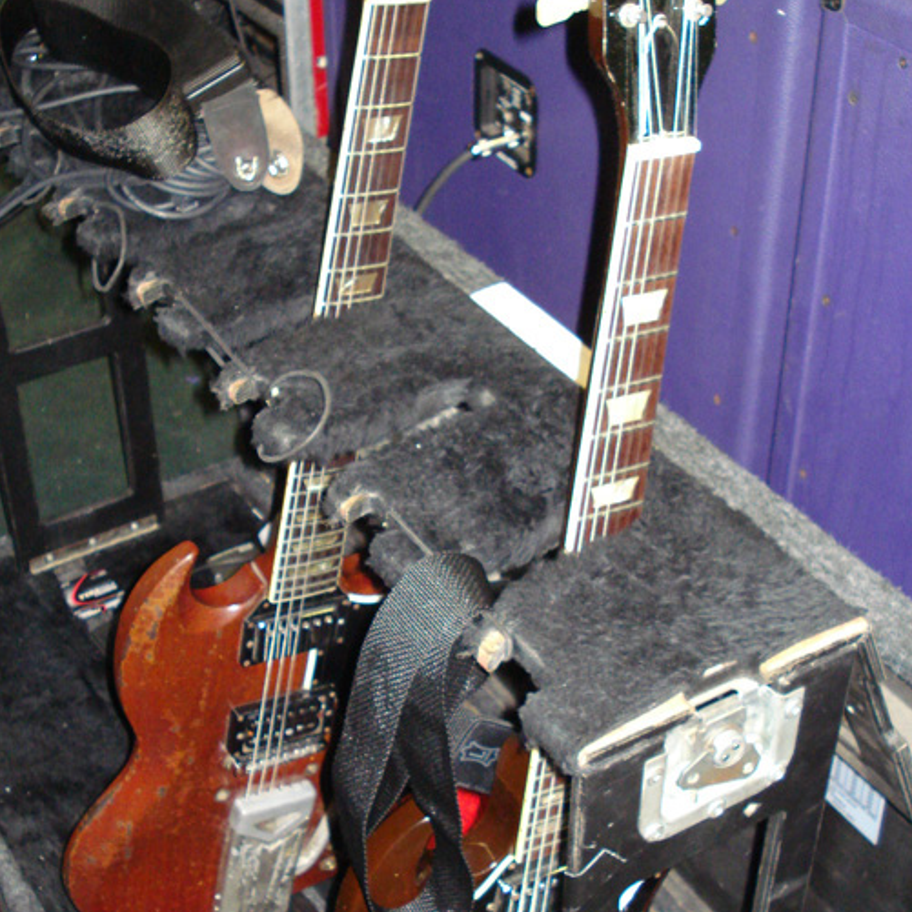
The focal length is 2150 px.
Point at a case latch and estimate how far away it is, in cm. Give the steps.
Pixel: (719, 756)
Opposite edges: (639, 829), (801, 689)
Size in the image = sqrt((801 - 639)^2 + (829 - 689)^2) = 214 px
Actual size ≈ 12.0 cm
Distance = focal length * actual size / size in the image = 2150 * 12.0 / 214 = 120.6 cm
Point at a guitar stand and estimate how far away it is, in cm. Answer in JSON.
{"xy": [654, 847], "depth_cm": 121.2}
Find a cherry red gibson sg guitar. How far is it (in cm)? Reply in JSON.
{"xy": [516, 838], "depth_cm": 141.2}
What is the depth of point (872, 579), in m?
1.359
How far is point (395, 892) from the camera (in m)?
1.352
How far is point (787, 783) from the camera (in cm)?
125.6
